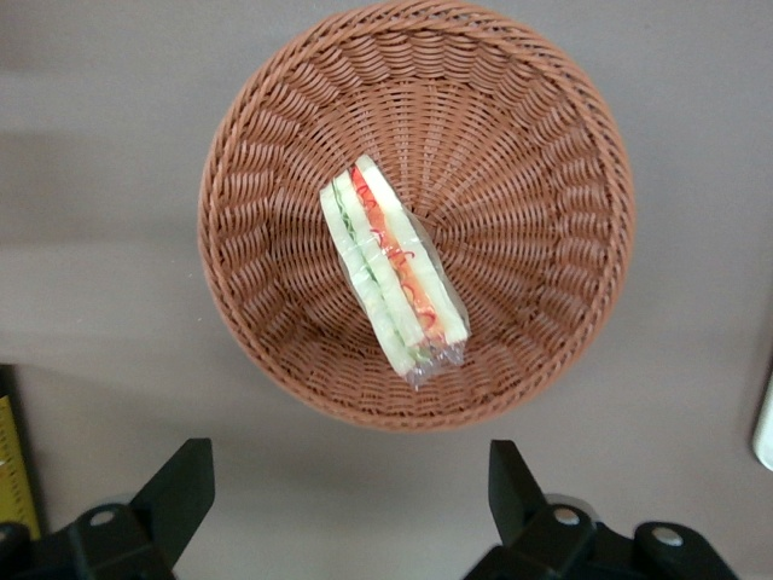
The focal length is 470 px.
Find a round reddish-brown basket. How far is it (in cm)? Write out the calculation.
Location: (542, 157)
Opposite edges: (263, 368), (570, 61)
Size in pixels = √((570 − 263)² + (368 − 61)²) = 434 px
Actual size ≈ 28.9 cm
Depth = focal length × actual size ÷ size in pixels = 470 × 28.9 ÷ 434 = 31.3 cm
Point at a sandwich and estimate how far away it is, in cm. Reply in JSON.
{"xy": [390, 268], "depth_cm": 28.1}
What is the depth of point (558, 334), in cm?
34.4
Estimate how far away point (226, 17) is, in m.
0.323
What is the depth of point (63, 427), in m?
0.432
